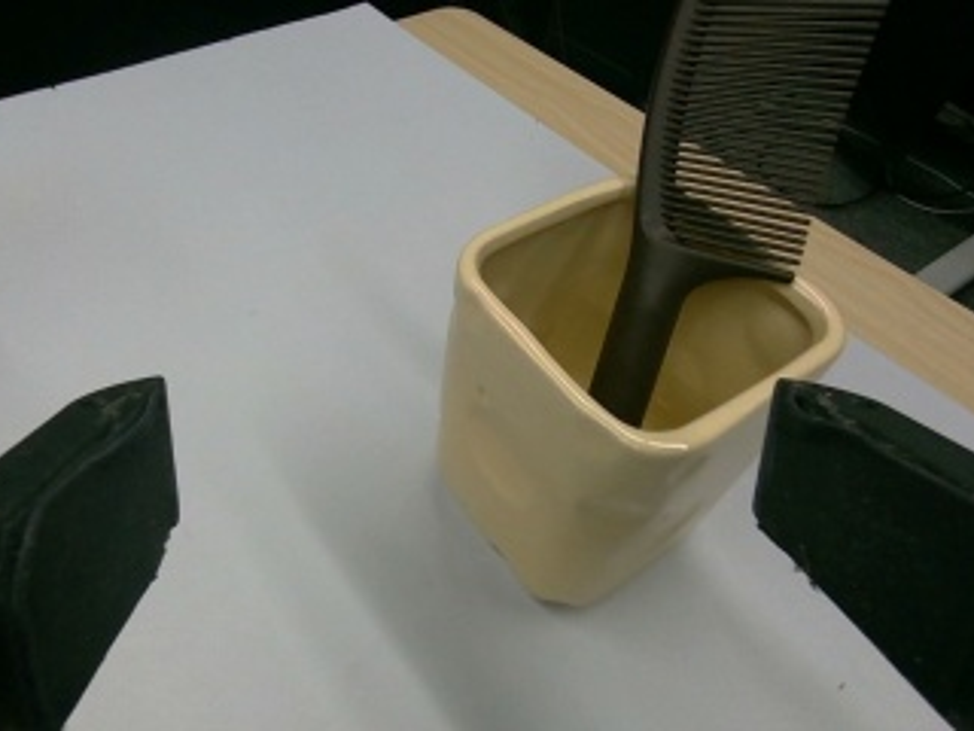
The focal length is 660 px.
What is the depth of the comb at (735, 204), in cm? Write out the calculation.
Actual span ≈ 4.6 cm
Edge pixels: (641, 172), (805, 228)
Span in the image = √((805 - 641)² + (228 - 172)²) = 173 px
Distance = focal length · actual span / span in the image = 660 · 4.6 / 173 = 17.5 cm
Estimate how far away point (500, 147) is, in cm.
40.4
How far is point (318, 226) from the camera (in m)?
0.354
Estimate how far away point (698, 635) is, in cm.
22.4
